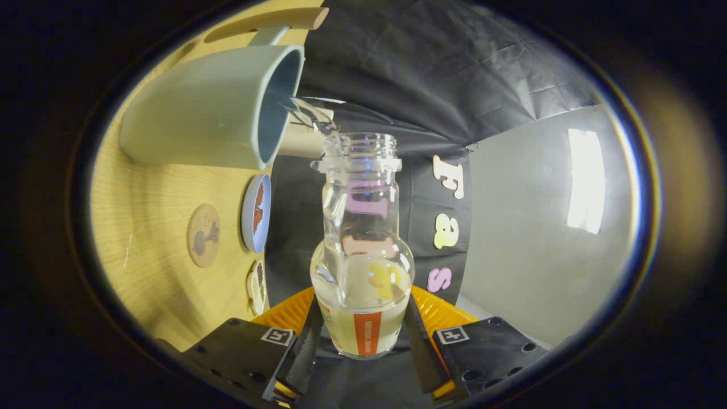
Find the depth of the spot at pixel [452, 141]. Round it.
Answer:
1.3 m.
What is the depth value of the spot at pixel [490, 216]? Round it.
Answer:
1.4 m.
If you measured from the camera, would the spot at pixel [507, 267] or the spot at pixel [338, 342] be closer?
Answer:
The spot at pixel [338, 342].
